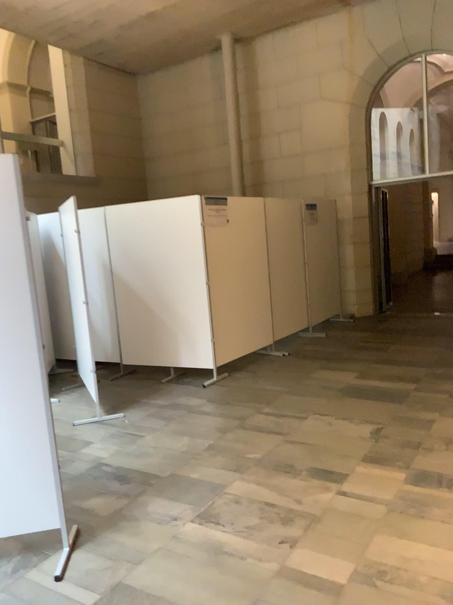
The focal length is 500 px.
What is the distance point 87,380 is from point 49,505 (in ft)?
5.98

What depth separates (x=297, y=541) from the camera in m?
2.42

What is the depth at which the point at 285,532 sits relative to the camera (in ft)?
8.20

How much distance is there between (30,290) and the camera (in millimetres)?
2340

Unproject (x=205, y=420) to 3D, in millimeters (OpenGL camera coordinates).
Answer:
(-183, -989, -4145)

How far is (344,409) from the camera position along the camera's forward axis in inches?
162

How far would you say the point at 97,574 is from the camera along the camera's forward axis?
2301 mm

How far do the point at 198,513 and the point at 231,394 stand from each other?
6.83 feet

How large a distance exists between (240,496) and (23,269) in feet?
5.61

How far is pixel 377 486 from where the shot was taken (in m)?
2.86

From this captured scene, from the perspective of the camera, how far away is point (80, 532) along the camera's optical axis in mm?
2639

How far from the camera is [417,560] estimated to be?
2229 mm

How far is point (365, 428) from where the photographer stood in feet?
12.2

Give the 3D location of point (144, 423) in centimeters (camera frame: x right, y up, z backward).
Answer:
(-70, -102, -420)

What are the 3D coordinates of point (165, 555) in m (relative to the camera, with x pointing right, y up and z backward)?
(-0.30, -1.21, -2.39)

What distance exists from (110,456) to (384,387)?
8.14 feet
